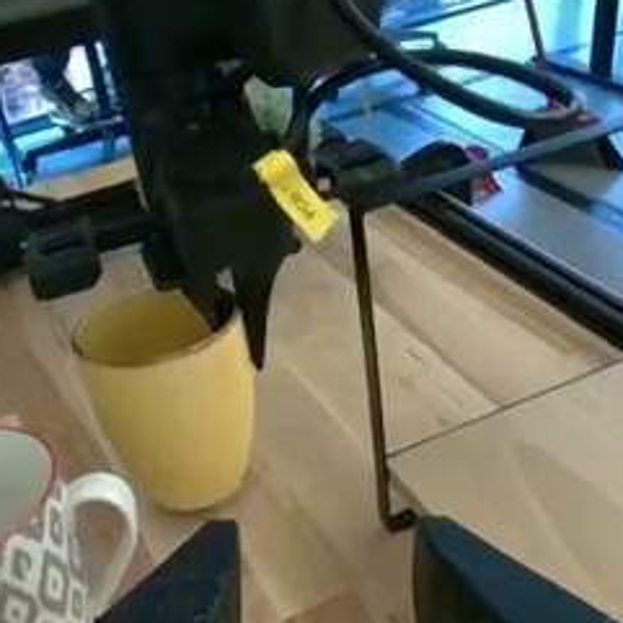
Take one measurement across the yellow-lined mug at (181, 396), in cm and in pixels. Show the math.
Real size ≈ 8.4 cm
Edge pixels: (98, 424), (255, 372)
Size in pixels = sqrt((255 - 98)^2 + (424 - 372)^2) = 165 px
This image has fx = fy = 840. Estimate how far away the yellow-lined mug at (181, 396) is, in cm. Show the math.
Distance from the camera = focal length * real size / size in pixels = 840 * 8.4 / 165 = 42.8 cm
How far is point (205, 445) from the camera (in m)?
0.43
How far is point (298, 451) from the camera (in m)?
0.50
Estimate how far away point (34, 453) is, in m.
0.37
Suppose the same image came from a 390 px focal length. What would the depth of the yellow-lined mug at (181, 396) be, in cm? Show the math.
Distance from the camera = focal length * real size / size in pixels = 390 * 8.4 / 165 = 19.9 cm
